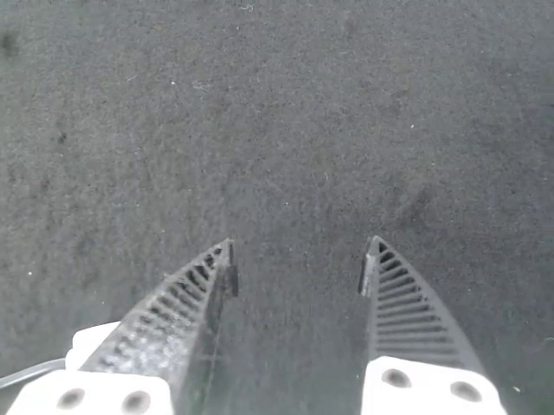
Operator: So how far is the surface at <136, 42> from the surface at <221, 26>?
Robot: 4.8 centimeters
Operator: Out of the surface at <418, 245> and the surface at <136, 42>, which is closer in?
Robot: the surface at <418, 245>
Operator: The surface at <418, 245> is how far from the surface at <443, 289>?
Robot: 2.0 centimeters
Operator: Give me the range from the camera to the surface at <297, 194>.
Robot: 18.2 centimeters
